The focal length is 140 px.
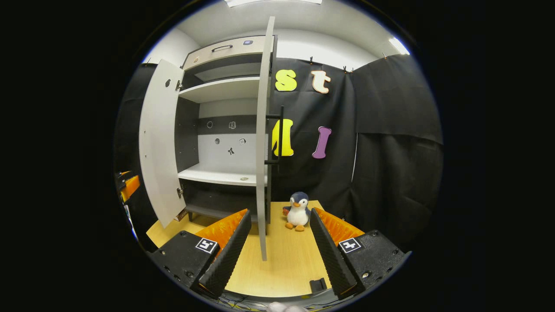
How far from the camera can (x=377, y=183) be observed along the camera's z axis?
35.63 inches

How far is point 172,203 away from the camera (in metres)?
0.52

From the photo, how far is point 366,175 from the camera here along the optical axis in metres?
1.01

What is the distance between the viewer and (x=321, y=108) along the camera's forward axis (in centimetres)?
99.9

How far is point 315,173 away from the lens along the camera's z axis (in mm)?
1107

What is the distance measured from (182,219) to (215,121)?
0.76m

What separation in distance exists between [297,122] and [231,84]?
0.64 meters

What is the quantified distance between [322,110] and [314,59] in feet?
2.04

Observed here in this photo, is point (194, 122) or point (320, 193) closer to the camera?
point (194, 122)

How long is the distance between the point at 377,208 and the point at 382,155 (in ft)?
1.68

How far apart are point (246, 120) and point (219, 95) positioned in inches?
8.77

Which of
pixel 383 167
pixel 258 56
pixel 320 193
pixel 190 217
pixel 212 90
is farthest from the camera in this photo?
pixel 320 193

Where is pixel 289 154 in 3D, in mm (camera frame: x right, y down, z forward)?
(91, -36, 1033)

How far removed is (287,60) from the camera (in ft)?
2.95

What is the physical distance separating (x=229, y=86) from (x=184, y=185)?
637 millimetres

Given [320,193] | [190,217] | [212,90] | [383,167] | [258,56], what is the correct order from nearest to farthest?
[258,56] → [212,90] → [190,217] → [383,167] → [320,193]

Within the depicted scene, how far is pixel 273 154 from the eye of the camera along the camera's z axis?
3.339 feet

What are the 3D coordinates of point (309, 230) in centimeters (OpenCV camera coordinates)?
(17.1, 44.2, 63.8)

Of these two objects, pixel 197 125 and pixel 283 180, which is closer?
pixel 197 125

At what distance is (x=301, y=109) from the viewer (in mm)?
980

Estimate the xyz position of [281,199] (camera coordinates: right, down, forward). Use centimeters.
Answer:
(2.9, 39.2, 112.8)

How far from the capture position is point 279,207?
903mm

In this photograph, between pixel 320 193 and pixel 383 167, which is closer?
pixel 383 167
